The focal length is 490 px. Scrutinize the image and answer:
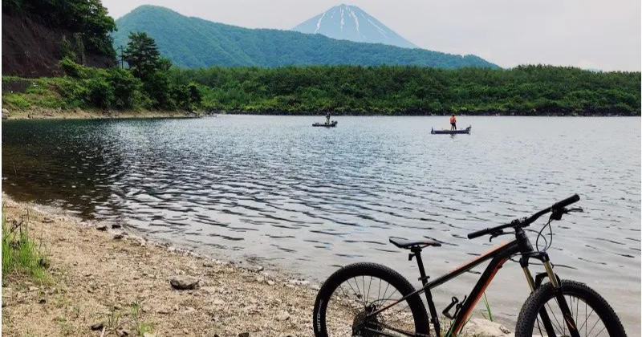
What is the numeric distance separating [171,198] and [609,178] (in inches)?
940

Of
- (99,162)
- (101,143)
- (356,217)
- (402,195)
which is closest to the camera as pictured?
(356,217)

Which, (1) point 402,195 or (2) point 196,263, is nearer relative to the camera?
(2) point 196,263

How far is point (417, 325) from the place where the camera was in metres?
5.02

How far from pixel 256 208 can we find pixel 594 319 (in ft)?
46.4

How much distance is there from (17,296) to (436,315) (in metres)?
5.52

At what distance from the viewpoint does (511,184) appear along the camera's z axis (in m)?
24.8

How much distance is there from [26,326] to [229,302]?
2809mm

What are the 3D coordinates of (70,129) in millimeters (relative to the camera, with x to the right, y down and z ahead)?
(-29952, -4649, 58438)

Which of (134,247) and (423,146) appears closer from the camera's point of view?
(134,247)

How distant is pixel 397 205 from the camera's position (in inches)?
742

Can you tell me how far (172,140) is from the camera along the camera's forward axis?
5019 centimetres

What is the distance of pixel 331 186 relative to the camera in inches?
926

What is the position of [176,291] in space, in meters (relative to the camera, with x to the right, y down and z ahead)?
(-2.38, 2.03, 8.05)

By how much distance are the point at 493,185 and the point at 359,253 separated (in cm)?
1431

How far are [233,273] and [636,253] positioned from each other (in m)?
10.3

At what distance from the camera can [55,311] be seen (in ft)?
20.8

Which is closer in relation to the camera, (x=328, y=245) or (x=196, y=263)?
(x=196, y=263)

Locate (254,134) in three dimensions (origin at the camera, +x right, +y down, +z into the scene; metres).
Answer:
(-8.91, -4.59, 65.81)

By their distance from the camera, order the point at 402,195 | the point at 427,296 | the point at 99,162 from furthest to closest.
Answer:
1. the point at 99,162
2. the point at 402,195
3. the point at 427,296

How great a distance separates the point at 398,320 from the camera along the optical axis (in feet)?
18.2

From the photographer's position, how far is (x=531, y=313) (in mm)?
4070

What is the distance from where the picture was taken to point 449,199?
20.4 m
